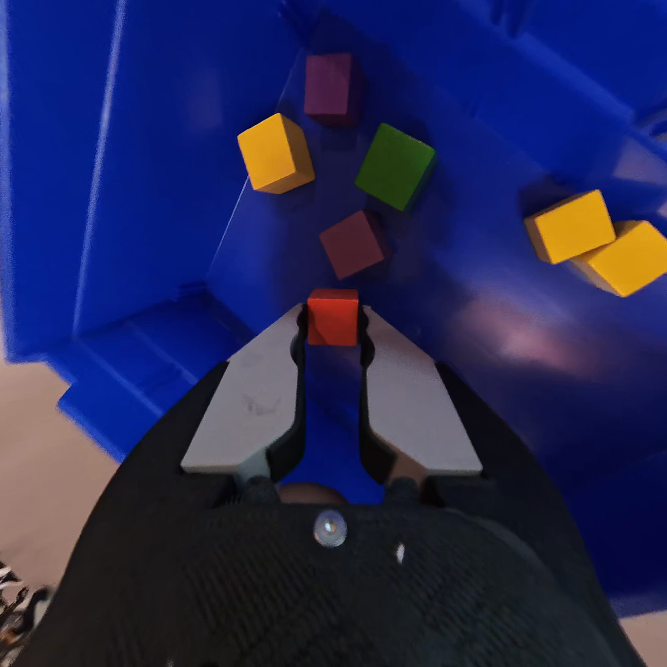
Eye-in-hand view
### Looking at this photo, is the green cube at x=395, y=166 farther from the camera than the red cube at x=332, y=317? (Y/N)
N

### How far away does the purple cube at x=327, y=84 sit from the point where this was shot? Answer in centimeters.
11.8cm

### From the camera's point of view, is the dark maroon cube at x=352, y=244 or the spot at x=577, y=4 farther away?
the dark maroon cube at x=352, y=244

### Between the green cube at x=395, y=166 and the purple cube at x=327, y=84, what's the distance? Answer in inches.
1.8in

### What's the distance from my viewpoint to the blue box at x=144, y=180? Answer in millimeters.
121mm

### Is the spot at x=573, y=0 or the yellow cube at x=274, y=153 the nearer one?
the spot at x=573, y=0

